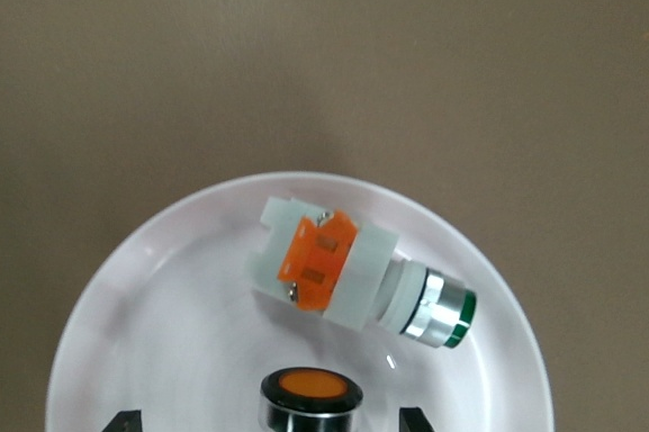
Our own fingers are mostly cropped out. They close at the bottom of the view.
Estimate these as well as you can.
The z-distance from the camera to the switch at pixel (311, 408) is 5 in.
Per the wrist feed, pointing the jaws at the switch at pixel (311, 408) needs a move up.
